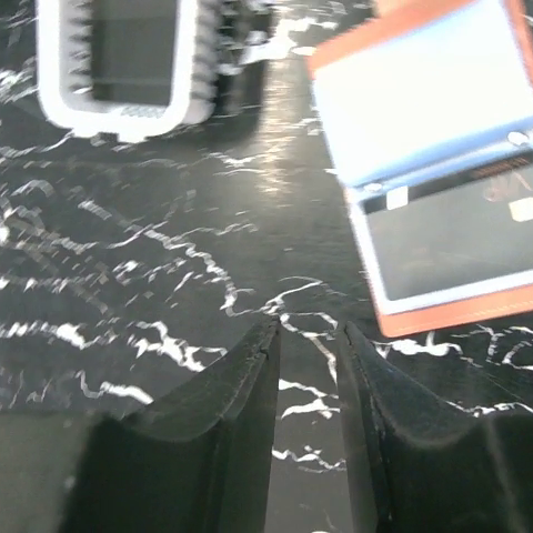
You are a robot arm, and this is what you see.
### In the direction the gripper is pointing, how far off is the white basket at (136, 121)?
14.8 centimetres

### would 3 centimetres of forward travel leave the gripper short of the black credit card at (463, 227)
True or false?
True

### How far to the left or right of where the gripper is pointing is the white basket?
Left by 9.4 centimetres

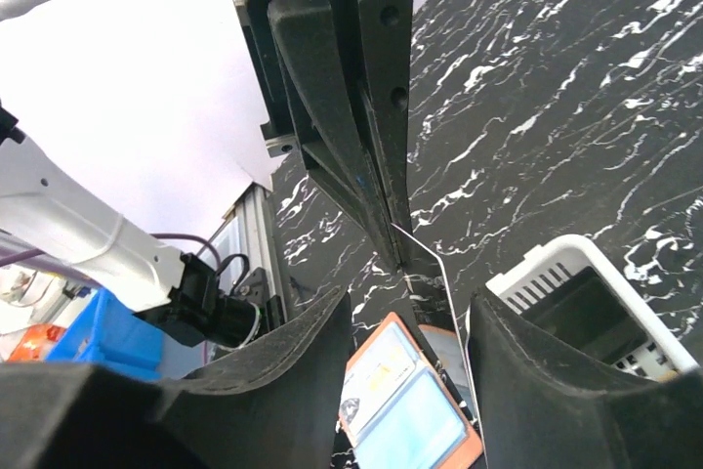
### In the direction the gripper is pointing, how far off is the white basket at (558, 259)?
9.9 centimetres

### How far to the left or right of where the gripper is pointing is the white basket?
Right by 10.6 centimetres

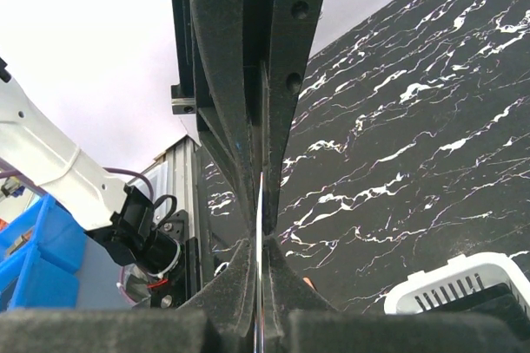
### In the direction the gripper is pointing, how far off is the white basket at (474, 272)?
6.5 centimetres

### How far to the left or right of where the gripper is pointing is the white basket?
Right by 17.5 centimetres

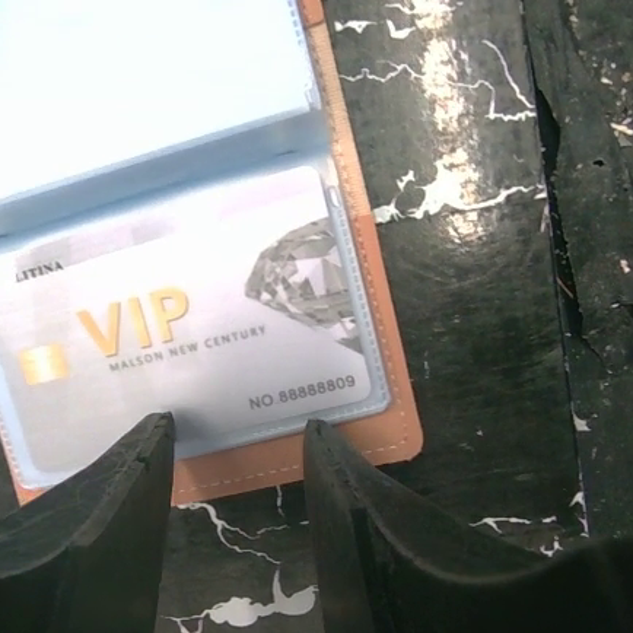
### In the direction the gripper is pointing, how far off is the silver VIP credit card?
2.1 centimetres

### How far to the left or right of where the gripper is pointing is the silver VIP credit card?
Left by 1.2 centimetres

